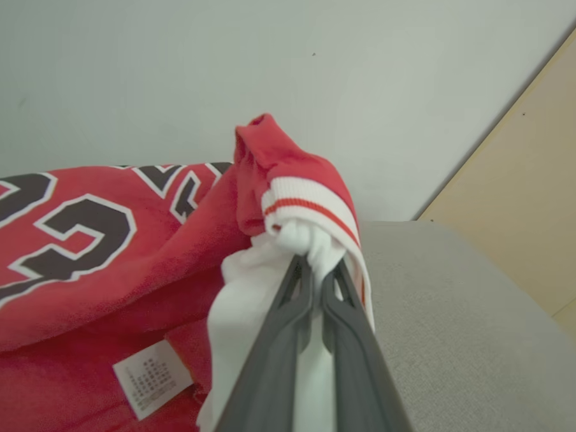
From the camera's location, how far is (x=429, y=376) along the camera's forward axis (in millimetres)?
273

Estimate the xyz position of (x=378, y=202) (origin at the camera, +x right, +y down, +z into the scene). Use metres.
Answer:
(0.257, -0.038, 0.877)

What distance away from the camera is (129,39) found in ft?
1.312

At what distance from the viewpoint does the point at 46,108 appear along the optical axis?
0.406 meters

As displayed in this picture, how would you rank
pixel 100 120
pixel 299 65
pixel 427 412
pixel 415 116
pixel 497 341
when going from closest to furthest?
pixel 427 412 → pixel 497 341 → pixel 100 120 → pixel 299 65 → pixel 415 116

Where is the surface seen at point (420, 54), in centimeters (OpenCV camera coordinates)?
(26.4, -32.4, 61.4)

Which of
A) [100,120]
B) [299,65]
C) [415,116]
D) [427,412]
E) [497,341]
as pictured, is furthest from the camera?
[415,116]

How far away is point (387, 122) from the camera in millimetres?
697

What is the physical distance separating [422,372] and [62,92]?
20.31 inches

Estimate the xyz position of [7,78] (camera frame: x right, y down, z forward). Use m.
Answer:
(-0.312, -0.153, 0.370)

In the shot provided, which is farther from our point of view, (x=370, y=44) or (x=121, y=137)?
(x=370, y=44)

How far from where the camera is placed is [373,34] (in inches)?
21.29

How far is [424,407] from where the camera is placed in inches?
9.47

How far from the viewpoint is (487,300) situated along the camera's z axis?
1.414 ft

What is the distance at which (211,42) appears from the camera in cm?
44.3

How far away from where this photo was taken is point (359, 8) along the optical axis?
19.67 inches

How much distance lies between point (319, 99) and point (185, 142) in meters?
0.248

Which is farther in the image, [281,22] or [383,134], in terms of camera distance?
[383,134]

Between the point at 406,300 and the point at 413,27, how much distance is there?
504 millimetres

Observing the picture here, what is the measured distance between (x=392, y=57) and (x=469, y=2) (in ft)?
0.617

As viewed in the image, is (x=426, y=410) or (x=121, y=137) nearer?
(x=426, y=410)

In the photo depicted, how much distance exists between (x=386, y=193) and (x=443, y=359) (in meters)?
0.615

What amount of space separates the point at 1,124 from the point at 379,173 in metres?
0.706
